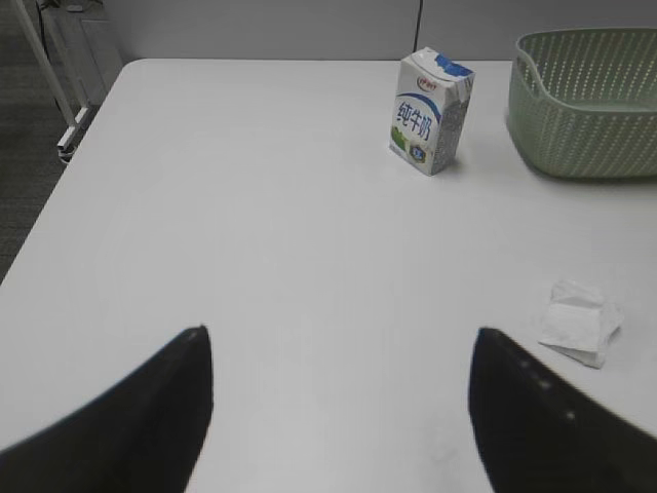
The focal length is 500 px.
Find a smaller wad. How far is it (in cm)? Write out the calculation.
Location: (581, 324)
Opposite edges: (564, 354), (594, 290)
Apparent span = √((594 - 564)² + (354 - 290)²) = 71 px
Actual span ≈ 5.6 cm
Depth = focal length · actual span / apparent span = 500 · 5.6 / 71 = 39.4 cm
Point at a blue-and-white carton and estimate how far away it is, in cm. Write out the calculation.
Location: (429, 110)
Opposite edges: (417, 168), (440, 54)
Apparent span = √((440 - 417)² + (168 - 54)²) = 116 px
Actual span ≈ 11.2 cm
Depth = focal length · actual span / apparent span = 500 · 11.2 / 116 = 48.3 cm
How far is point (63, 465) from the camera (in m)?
0.066
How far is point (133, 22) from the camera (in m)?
0.646
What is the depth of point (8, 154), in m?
1.588
